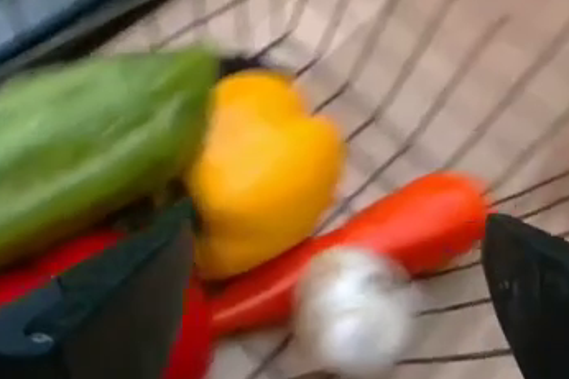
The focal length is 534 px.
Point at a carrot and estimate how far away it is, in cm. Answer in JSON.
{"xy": [395, 228], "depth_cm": 23.8}
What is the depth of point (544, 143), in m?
0.337
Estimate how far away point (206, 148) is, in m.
0.208
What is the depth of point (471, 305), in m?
0.268
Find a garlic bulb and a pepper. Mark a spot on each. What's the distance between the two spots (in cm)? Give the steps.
Garlic bulb: at (354, 311), depth ≈ 19.6 cm
Pepper: at (263, 168), depth ≈ 21.0 cm
Gap in the image plane ≈ 6.2 cm
Depth gap = 21.0 - 19.6 = 1.4 cm
Distance = √(gap in the image plane² + depth gap²) = √(6.2² + 1.4²) = 6.4 cm
